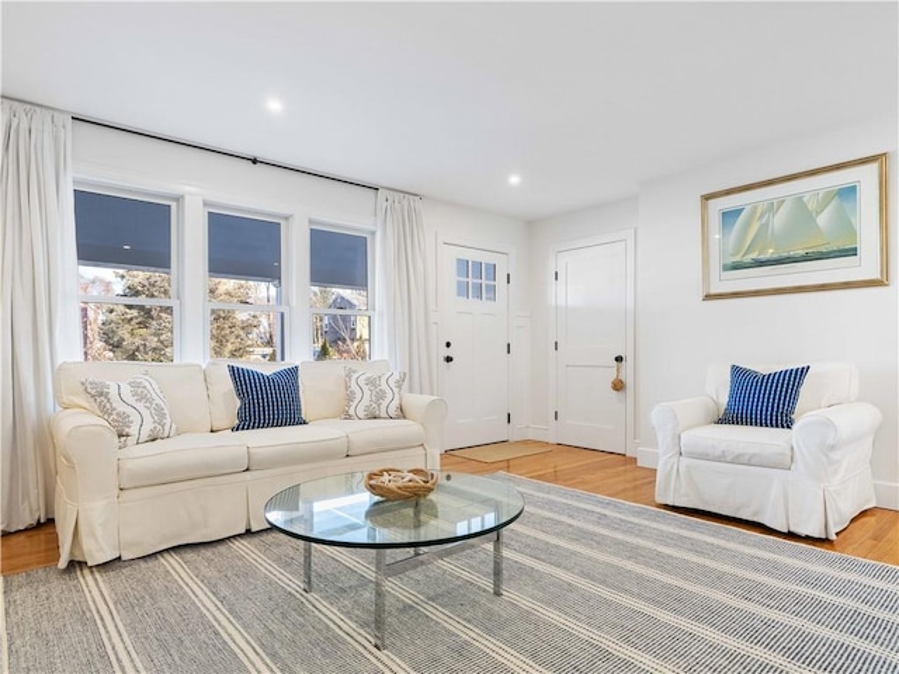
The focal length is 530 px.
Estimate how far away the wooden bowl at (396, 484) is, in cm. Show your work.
Edge pixels: (364, 484), (437, 484)
Actual span: about 29.9 cm
Span in the image = 437 - 364 = 73 px
Depth = focal length * actual span / span in the image = 530 * 29.9 / 73 = 217.1 cm
